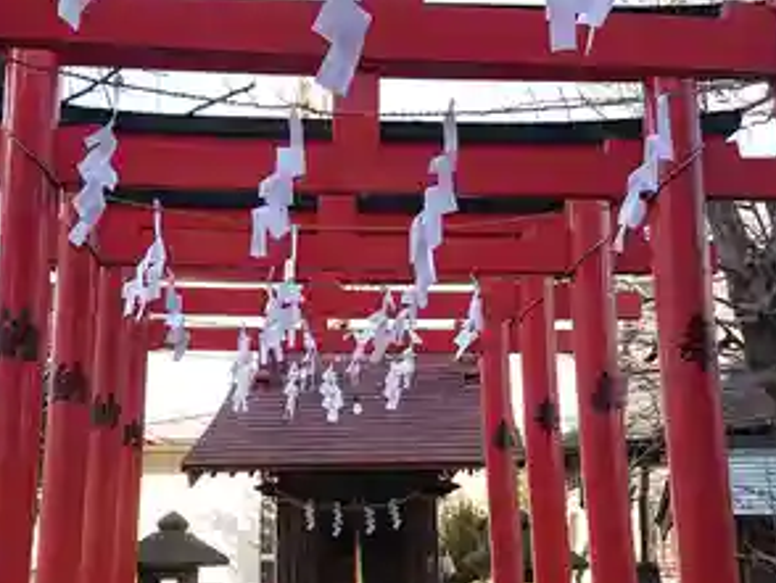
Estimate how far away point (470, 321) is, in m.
5.113
